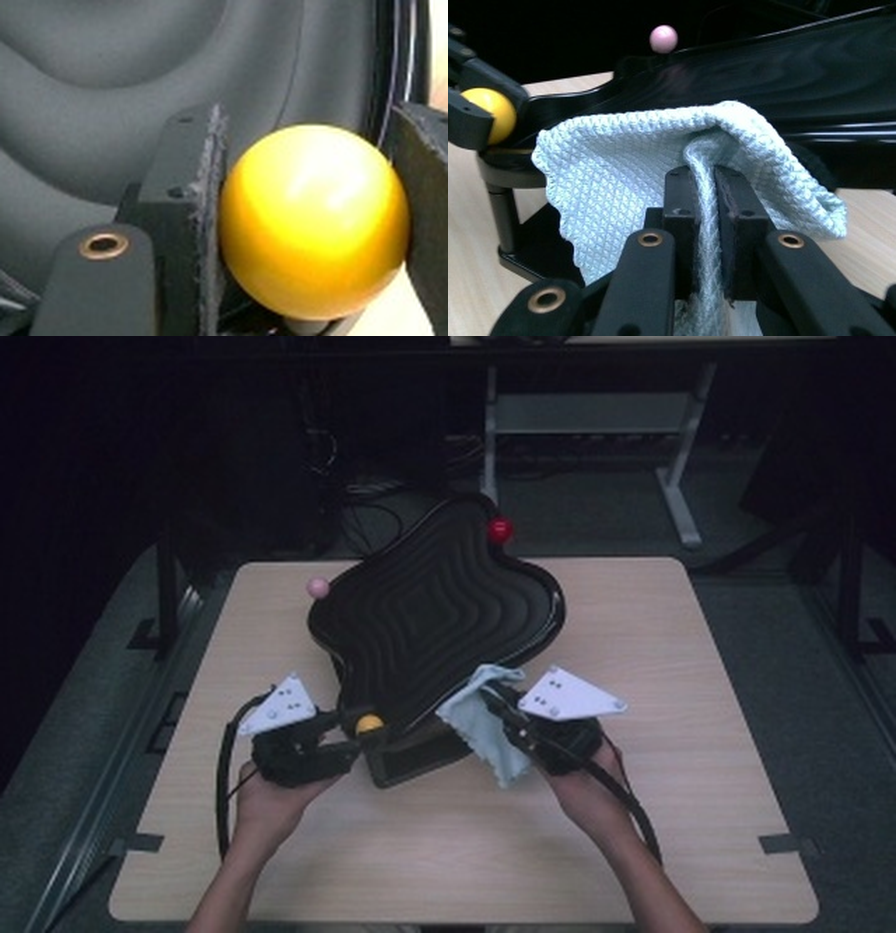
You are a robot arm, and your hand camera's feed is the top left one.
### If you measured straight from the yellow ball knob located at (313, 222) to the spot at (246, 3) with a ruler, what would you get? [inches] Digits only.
3.5

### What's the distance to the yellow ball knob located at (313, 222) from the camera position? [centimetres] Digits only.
8.3

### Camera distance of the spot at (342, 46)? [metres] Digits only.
0.146

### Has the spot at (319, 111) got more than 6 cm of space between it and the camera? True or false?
True.

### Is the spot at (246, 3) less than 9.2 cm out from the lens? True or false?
False.

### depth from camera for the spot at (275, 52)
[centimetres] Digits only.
14.8

